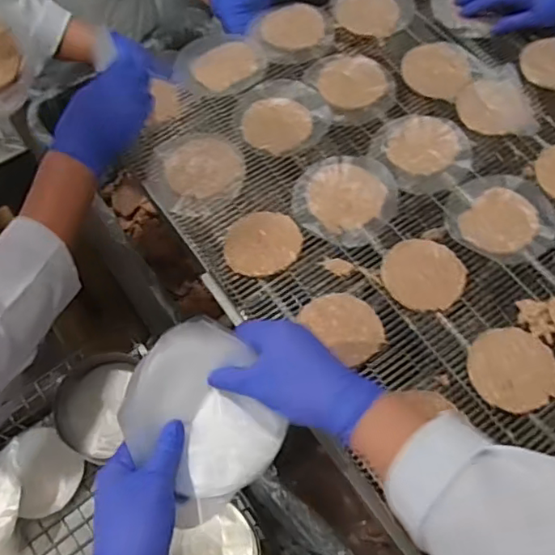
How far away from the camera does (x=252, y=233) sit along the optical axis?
0.66 metres

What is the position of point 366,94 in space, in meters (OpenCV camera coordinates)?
(0.115, -0.237, 0.751)

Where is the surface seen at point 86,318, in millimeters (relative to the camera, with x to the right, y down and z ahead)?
(-479, 103, 1432)

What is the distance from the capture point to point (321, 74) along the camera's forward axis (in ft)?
2.52

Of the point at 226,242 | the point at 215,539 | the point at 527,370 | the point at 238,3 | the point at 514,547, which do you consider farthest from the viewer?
the point at 238,3

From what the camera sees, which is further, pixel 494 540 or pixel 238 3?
pixel 238 3

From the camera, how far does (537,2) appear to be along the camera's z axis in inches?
30.41

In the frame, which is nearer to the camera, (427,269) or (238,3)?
(427,269)

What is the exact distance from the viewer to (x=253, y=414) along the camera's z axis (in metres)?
0.46

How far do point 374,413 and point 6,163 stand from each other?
2.573ft

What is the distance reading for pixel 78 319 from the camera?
4.695 ft

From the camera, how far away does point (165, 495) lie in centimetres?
43.0

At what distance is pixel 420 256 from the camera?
636mm

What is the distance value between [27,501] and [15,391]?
154 mm

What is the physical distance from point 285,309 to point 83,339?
0.97 metres

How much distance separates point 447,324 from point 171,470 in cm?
32.9

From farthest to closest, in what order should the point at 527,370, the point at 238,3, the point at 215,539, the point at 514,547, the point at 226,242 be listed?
1. the point at 238,3
2. the point at 215,539
3. the point at 226,242
4. the point at 527,370
5. the point at 514,547

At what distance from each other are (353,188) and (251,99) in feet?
0.63

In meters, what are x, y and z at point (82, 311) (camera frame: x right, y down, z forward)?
(-0.489, 0.086, 1.426)

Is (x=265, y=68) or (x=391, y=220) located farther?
(x=265, y=68)

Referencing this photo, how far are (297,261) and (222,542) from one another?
39.4 cm

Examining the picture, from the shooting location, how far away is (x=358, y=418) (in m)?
0.40

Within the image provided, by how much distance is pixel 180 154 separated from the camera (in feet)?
2.33
